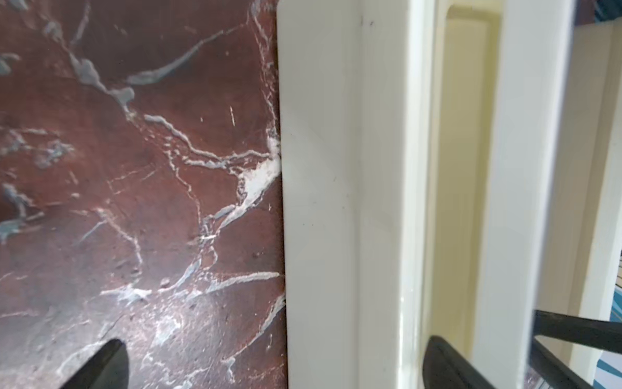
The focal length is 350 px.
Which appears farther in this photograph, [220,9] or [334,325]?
[334,325]

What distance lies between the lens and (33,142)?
0.107 metres

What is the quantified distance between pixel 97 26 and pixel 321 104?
9.1 cm

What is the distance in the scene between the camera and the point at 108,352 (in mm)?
86

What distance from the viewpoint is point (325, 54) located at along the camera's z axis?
141 millimetres

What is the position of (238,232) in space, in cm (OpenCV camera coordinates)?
(-3.6, 1.7, 17.2)

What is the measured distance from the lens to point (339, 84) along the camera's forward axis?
13.9 cm

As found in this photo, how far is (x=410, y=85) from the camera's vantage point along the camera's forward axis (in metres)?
0.116

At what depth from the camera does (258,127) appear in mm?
167

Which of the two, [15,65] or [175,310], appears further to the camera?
[175,310]

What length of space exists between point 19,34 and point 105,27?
26 millimetres

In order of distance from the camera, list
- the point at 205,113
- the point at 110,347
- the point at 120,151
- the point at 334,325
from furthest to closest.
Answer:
1. the point at 334,325
2. the point at 205,113
3. the point at 120,151
4. the point at 110,347

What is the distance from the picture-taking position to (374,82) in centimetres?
12.5

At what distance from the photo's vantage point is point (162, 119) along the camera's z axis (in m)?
0.134

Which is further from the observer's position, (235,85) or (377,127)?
(235,85)

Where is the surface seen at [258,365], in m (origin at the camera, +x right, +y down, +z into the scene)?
(-0.030, 0.086, 0.199)

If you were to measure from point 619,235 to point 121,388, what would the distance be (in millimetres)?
386

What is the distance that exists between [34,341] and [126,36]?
4.28 inches

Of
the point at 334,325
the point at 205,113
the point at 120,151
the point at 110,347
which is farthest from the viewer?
the point at 334,325

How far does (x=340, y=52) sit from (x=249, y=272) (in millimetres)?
110

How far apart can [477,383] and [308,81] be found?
4.52 inches

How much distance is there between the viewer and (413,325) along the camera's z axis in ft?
0.471

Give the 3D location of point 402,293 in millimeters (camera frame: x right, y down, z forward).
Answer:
(33, 33, 137)
